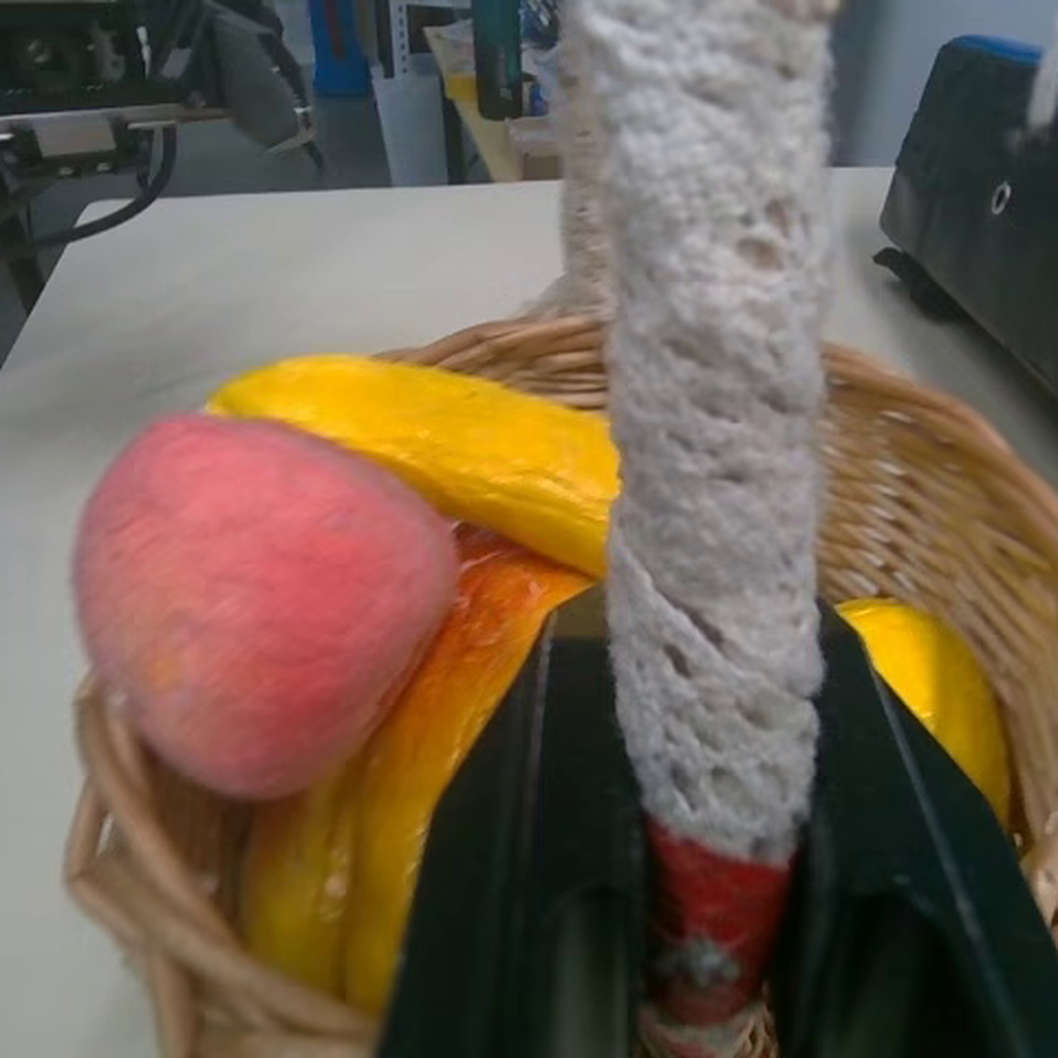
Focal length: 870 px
### If the camera pans steadily, which direction, left or right, keeps the peach in view the longest?
left

### Would you need to add to the basket at pixel [940, 523]'s x-coordinate to reach the centre's x?
no

### If we cropped this photo down to only its left half, would the peach still be in it?
yes

### Should the operator aim the camera further left or right to push the basket at pixel [940, 523] out of the frame sooner?
left

